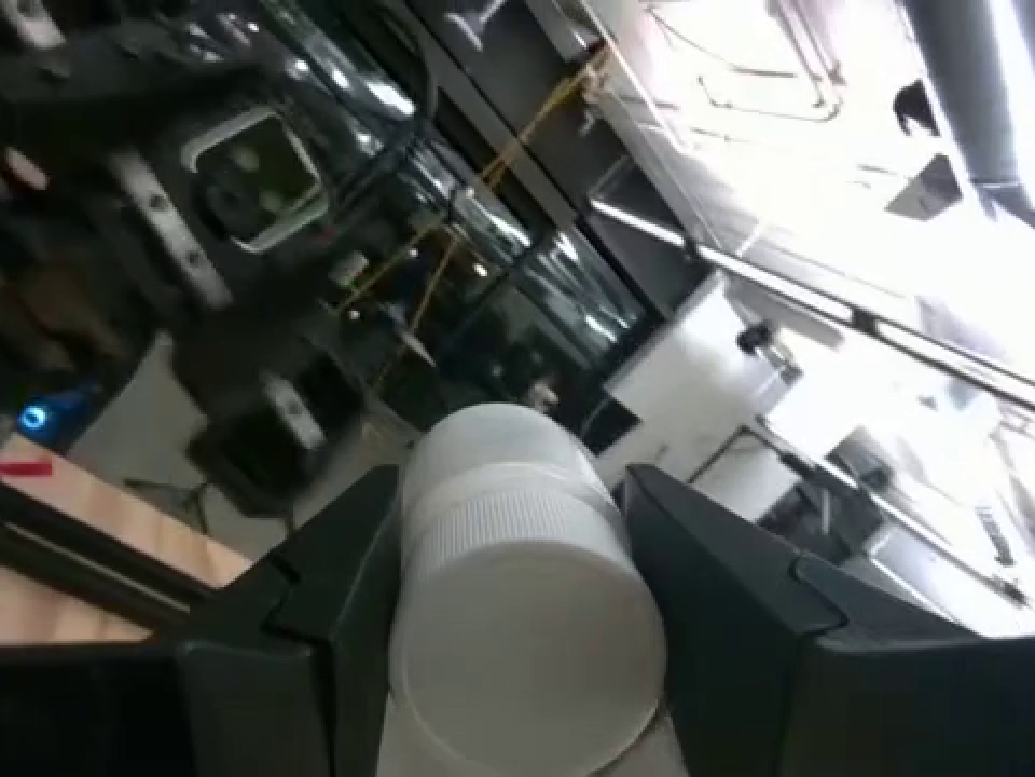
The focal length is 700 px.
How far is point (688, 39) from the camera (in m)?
3.51
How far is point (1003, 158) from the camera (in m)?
2.07
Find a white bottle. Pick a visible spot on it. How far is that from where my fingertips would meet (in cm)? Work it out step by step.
Where the fingertips would meet: pixel (529, 502), depth ≈ 10.9 cm
White bottle: pixel (512, 594), depth ≈ 8.2 cm
Ahead = object depth - fingertip depth = 8.2 - 10.9 = -2.7 cm
Right of the fingertips ≈ -0.5 cm
Down from the fingertips ≈ 0.6 cm
Straight-line distance = sqrt(ahead^2 + right^2 + down^2) = sqrt((-2.7)^2 + (-0.5)^2 + 0.6^2) = 2.8 cm
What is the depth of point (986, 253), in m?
2.71
